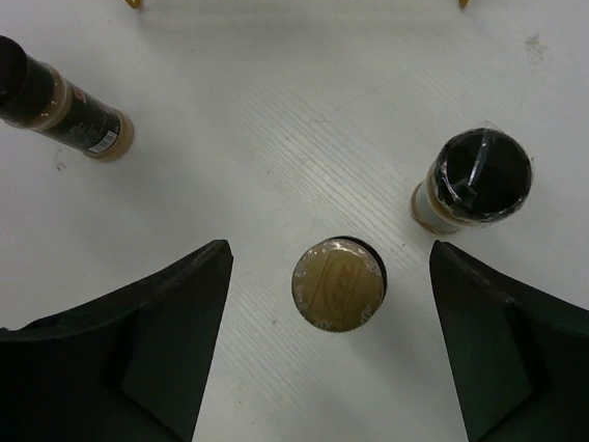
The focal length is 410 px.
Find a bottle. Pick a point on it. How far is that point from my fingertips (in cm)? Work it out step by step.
Where the fingertips would meet: at (328, 249), depth ≈ 14.9 cm
Bottle: at (39, 103), depth ≈ 21.5 cm
Forward = object depth - fingertip depth = 21.5 - 14.9 = 6.6 cm
Right of the fingertips ≈ -15.3 cm
Down from the fingertips ≈ -6.8 cm
Distance = √(forward² + right² + down²) = √(6.6² + (-15.3)² + (-6.8)²) = 18.0 cm
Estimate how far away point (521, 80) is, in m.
0.286
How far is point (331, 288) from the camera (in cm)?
12.0
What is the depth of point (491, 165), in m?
0.171
